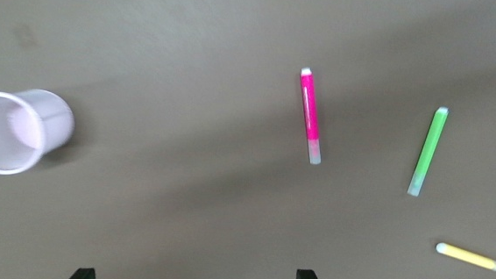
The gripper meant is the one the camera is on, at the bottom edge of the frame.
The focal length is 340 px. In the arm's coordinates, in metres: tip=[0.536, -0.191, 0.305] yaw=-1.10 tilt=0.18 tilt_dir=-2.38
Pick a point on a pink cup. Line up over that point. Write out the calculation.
Pink cup: pixel (1, 132)
Going straight down, the gripper lands at: (198, 136)
Gap right in the picture ≈ -0.239 m
Gap up in the picture ≈ 0.022 m
Picture right, in the arm's axes = (cos(yaw), sin(yaw)) = (cos(-1.10), sin(-1.10)) = (0.454, -0.891)
Picture up, in the arm's axes = (-sin(yaw), cos(yaw)) = (0.891, 0.454)
Move = gap right * picture right + gap up * picture up = -0.239 * (0.454, -0.891) + 0.022 * (0.891, 0.454) = (-0.089, 0.223) m
Goal = tip + move = (0.536, -0.191) + (-0.089, 0.223) = (0.447, 0.032) m
Length of the move = sqrt((-0.089)^2 + 0.223^2) = 0.240 m
Already lined up (within 0.02 m)? 0.240 >= 0.02, so no
